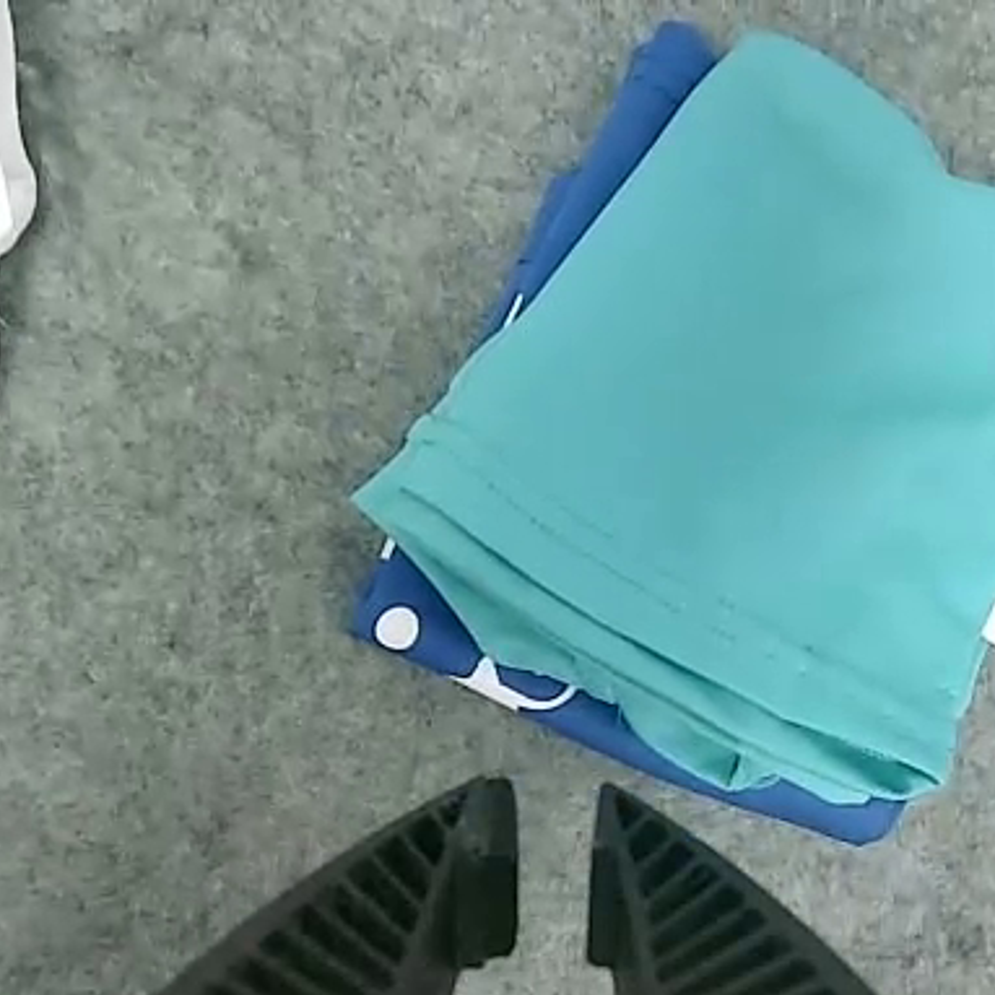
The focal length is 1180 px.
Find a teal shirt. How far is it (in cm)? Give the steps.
Position in the image: (780, 393)
Endpoints: (593, 749), (911, 124)
Span in pixels = sqrt((911 - 593)^2 + (749 - 124)^2) = 701 px
Actual span: about 17.0 cm
Distance from the camera = focal length * actual span / span in pixels = 1180 * 17.0 / 701 = 28.6 cm
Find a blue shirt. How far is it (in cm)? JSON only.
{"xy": [445, 611], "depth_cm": 27.4}
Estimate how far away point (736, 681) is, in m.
0.263
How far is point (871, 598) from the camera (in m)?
0.277
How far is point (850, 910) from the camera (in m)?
0.332
